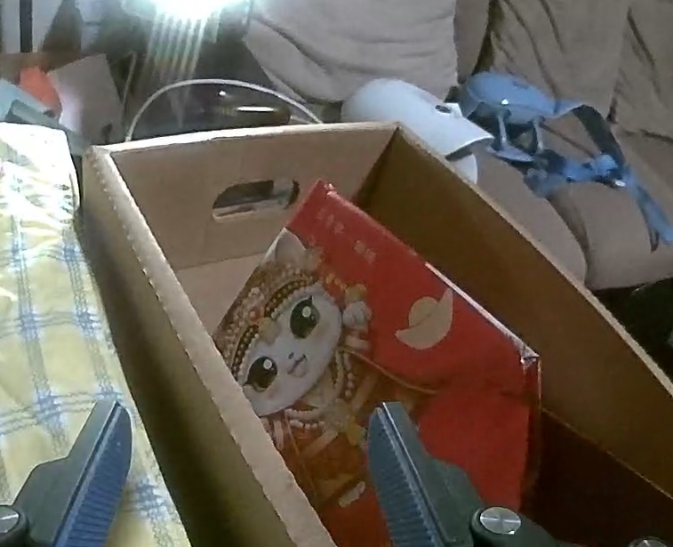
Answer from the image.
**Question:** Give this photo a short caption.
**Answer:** Red cat-themed package in a cardboard box

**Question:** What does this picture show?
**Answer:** A red package with a cartoon cat on it sits inside an open cardboard box, with gripper fingers in the foreground and a couch behind.

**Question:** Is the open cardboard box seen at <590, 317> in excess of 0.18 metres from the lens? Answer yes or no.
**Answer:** Yes

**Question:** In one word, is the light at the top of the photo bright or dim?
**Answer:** Bright

